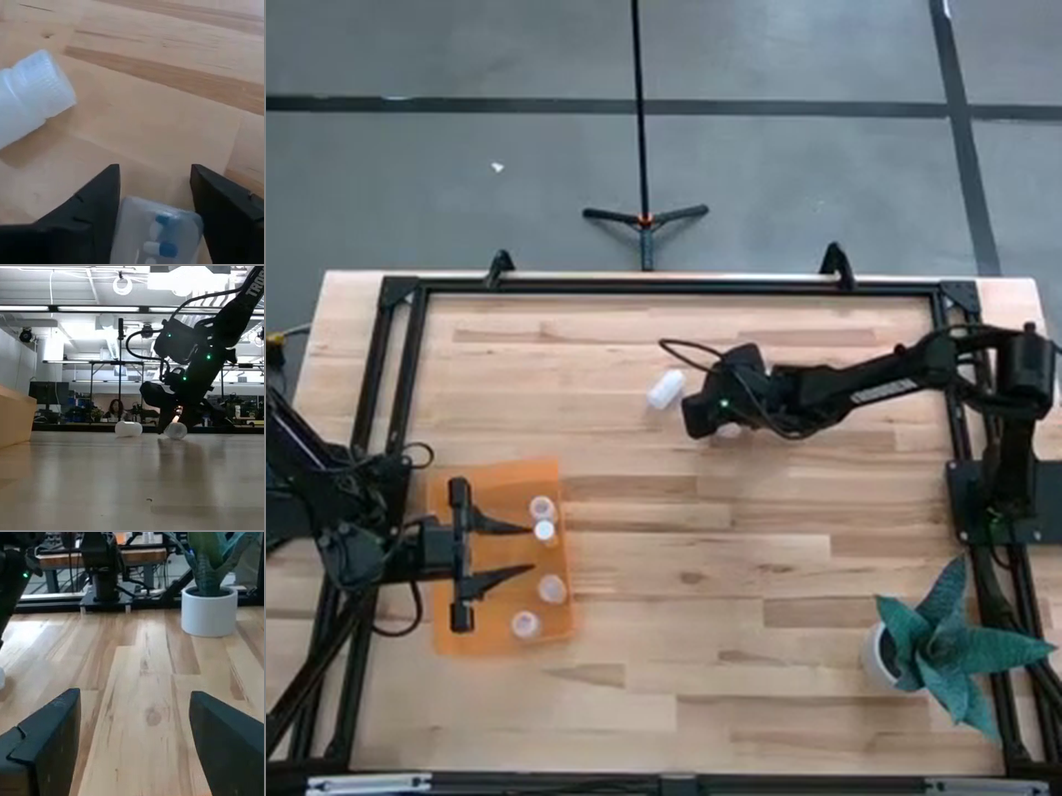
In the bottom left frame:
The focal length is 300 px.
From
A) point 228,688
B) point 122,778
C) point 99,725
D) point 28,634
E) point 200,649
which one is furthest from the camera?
point 28,634

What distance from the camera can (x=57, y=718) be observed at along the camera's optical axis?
8.3 centimetres

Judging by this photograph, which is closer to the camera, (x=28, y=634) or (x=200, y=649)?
(x=200, y=649)

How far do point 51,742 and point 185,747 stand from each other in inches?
10.42

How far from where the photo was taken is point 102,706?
1.283ft

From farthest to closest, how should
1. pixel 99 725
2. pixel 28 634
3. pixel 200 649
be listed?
1. pixel 28 634
2. pixel 200 649
3. pixel 99 725

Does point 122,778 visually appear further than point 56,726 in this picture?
Yes

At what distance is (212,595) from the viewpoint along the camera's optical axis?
1.886 feet

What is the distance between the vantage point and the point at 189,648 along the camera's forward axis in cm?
53.8

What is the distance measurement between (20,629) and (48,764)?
2.134 feet

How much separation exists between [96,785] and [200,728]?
207 mm

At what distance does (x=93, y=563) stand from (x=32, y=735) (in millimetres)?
654

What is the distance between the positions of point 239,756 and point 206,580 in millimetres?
515

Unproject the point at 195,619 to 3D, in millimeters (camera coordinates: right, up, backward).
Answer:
(118, 84, -574)

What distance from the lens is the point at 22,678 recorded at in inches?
18.27

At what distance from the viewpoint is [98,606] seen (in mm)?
741

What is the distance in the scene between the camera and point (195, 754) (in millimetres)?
310

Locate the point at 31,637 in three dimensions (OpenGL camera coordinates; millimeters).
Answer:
(-212, 55, -621)

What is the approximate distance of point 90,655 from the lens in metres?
0.530

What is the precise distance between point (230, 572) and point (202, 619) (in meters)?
0.099

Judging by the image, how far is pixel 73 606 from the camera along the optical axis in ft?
2.519

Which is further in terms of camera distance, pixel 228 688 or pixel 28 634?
pixel 28 634

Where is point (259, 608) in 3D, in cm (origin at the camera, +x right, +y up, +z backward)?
(29.5, 13.0, -71.4)
